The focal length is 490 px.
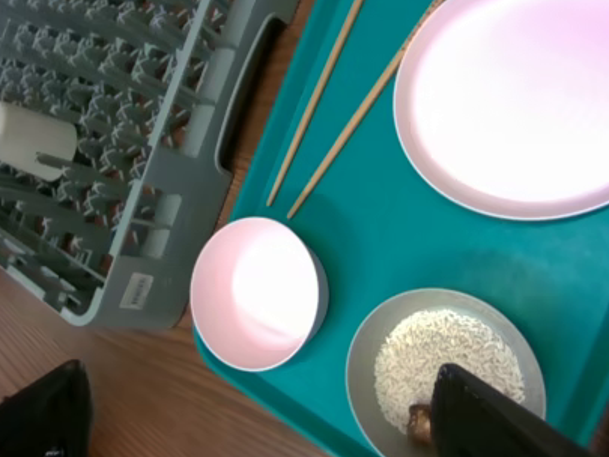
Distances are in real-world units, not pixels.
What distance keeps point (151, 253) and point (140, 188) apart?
6.6 centimetres

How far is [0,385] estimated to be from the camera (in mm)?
589

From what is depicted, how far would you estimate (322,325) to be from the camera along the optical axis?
407mm

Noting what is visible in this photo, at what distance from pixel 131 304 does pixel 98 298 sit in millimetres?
35

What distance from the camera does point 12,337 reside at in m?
0.592

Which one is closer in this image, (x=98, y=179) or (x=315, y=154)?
(x=315, y=154)

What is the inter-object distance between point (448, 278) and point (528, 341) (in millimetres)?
64

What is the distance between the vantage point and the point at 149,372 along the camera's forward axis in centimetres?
48.4

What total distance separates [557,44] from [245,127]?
0.864ft

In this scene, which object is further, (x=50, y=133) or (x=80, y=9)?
(x=80, y=9)

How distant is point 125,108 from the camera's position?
51.3 centimetres

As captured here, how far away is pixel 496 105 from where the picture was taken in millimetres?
364

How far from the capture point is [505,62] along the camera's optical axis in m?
0.365

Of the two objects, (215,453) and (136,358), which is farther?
(136,358)

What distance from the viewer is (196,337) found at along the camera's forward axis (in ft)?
1.501

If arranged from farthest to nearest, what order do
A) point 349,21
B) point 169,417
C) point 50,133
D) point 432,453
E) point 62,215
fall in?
1. point 62,215
2. point 50,133
3. point 169,417
4. point 349,21
5. point 432,453

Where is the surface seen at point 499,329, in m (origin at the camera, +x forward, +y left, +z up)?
(0.339, -0.128, -0.067)

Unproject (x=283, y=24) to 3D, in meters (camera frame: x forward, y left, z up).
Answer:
(0.462, 0.021, 0.196)

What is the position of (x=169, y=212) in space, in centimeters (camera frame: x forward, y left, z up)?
(42.6, 12.1, 1.4)

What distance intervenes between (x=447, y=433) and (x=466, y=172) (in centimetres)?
29.9

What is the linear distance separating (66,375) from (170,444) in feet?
1.399

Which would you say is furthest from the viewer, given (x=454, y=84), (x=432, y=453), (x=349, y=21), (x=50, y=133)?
(x=50, y=133)

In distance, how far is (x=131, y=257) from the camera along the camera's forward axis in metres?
0.401
